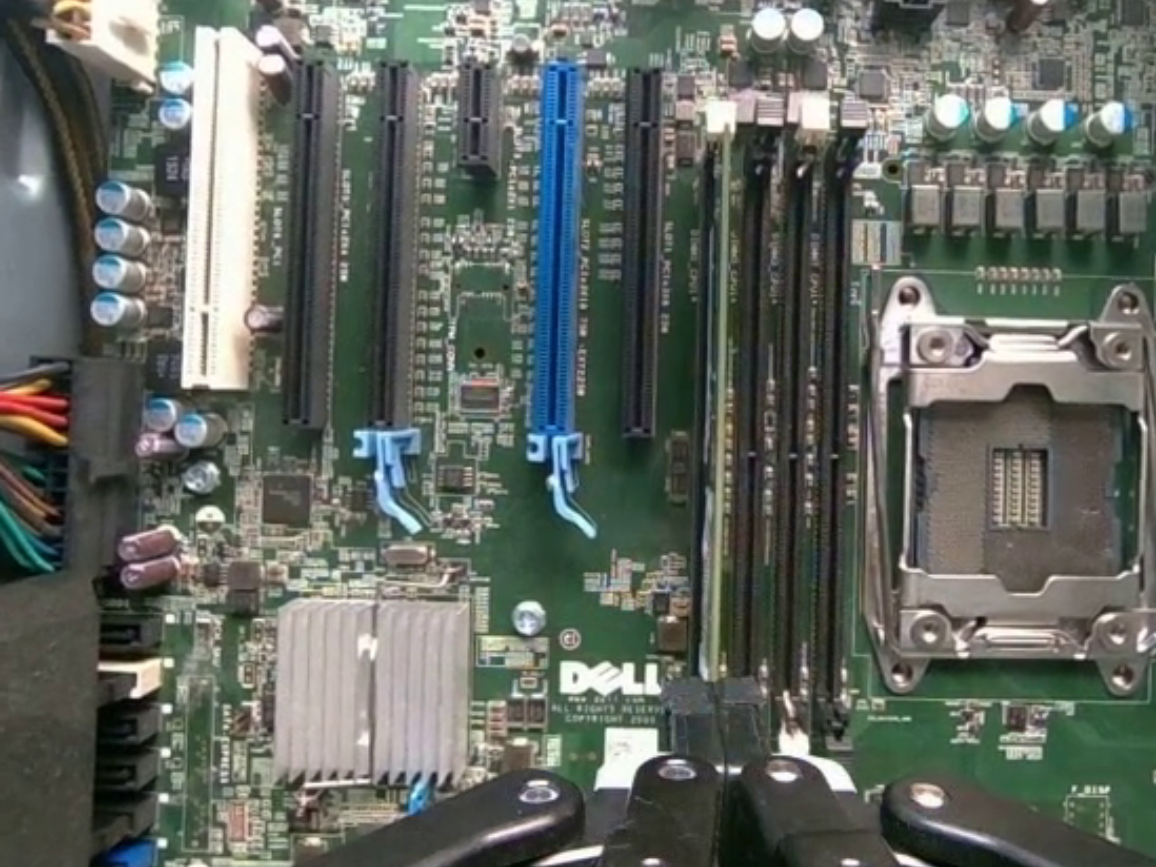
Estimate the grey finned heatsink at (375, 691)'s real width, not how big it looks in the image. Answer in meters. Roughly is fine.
About 0.05 meters

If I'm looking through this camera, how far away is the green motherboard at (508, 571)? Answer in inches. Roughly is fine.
About 8 inches

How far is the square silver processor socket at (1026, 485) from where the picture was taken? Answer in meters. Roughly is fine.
About 0.21 meters

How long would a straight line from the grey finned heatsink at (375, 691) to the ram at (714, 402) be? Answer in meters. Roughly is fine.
About 0.11 meters

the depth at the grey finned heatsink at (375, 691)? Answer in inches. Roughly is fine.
About 8 inches

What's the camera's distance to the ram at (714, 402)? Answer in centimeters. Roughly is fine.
About 19 centimeters

